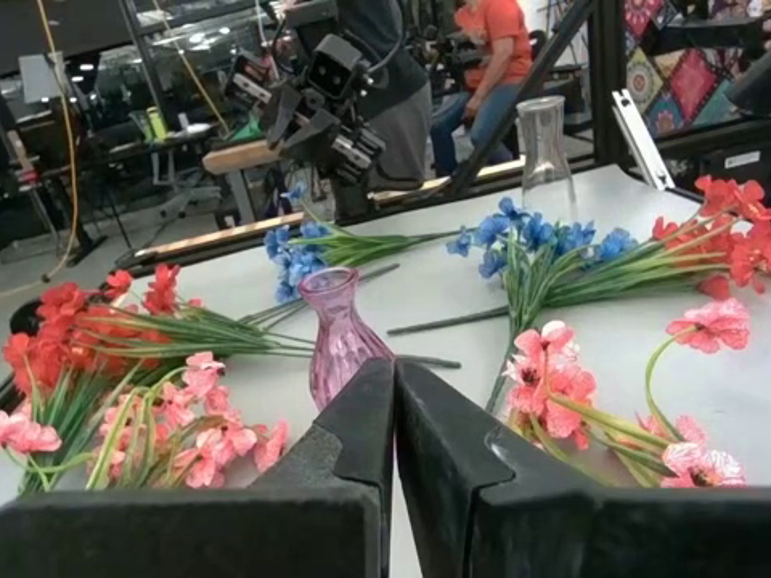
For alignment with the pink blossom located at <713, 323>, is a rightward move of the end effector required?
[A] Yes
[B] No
A
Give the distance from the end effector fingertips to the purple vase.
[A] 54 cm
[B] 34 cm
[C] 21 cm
C
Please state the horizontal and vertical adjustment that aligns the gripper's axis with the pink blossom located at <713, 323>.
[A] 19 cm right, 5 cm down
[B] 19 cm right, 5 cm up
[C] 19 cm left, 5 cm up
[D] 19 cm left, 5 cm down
A
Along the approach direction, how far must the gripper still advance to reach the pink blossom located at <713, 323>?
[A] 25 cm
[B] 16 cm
B
